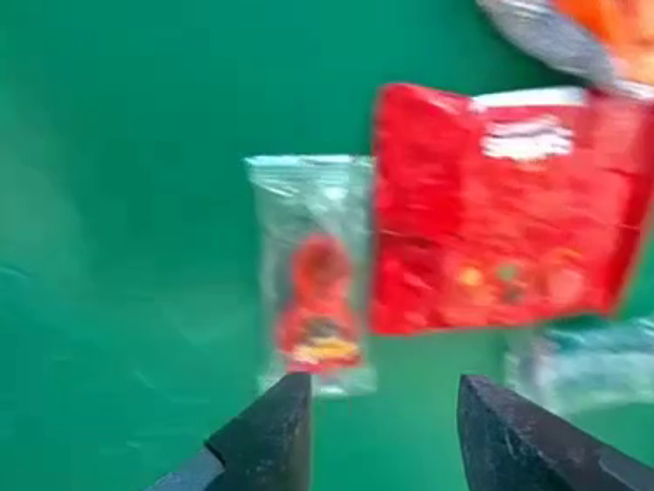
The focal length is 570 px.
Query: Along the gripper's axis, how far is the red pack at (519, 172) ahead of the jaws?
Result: 0.081 m
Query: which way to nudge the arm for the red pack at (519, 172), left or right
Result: right
